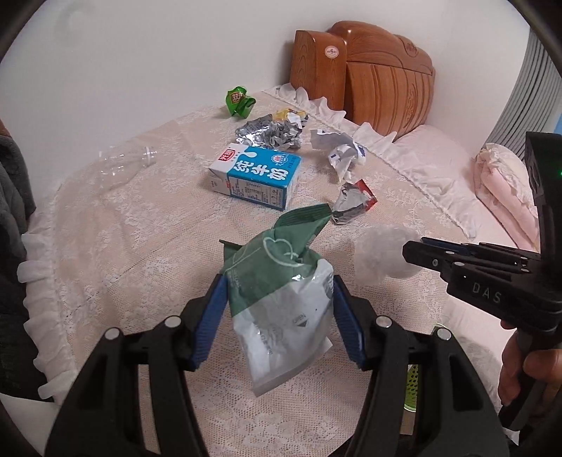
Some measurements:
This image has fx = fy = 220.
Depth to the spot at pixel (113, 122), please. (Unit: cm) approx. 30.4 cm
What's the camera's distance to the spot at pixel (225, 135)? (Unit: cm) approx. 36.3 cm
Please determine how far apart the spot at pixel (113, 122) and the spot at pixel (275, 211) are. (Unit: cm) approx. 38.2 cm
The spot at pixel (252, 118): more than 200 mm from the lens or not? yes
